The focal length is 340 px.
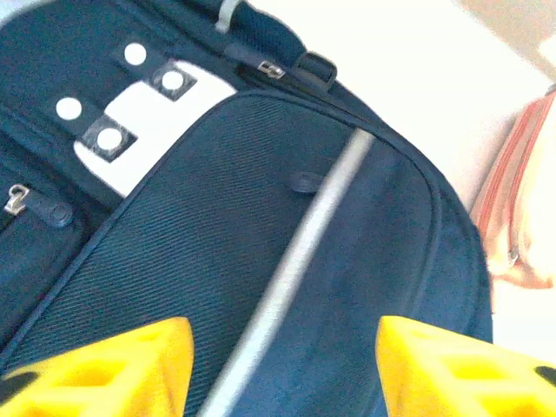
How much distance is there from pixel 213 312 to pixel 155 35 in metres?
0.206

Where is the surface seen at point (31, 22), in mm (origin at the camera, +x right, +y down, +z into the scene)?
(-166, -125, 227)

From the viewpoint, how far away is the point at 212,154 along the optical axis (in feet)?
0.673

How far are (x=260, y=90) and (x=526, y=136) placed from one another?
0.249 meters

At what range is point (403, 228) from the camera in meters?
0.189

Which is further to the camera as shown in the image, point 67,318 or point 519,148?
point 519,148

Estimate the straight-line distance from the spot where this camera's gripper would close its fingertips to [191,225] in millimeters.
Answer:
108

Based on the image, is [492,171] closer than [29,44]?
No

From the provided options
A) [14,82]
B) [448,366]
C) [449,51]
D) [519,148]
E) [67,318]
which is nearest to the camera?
[448,366]

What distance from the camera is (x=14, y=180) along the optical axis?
191mm

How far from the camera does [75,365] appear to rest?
0.068 m

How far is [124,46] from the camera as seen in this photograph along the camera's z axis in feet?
0.787

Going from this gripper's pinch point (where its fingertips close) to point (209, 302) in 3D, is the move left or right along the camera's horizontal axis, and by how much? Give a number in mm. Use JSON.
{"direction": "left", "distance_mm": 36}

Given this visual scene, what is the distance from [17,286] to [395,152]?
0.725ft

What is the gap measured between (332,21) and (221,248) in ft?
1.013

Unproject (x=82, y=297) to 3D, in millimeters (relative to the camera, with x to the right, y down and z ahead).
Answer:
(-98, 45, 169)

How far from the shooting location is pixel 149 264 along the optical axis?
17.7cm

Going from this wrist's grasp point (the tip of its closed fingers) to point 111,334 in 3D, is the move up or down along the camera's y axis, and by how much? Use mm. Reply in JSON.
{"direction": "down", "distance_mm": 27}

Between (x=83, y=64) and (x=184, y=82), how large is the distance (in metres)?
0.066

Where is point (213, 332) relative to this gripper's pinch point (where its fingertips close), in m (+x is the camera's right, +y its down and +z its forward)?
(-0.033, 0.026, 0.073)

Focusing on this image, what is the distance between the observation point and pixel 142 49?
24.2 centimetres

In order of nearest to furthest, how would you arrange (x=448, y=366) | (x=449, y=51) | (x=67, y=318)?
(x=448, y=366)
(x=67, y=318)
(x=449, y=51)

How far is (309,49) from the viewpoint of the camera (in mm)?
352

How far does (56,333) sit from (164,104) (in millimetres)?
152

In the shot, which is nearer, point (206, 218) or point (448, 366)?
point (448, 366)

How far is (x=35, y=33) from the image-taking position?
0.740ft

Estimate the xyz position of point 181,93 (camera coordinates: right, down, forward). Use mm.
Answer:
(-68, -80, 239)
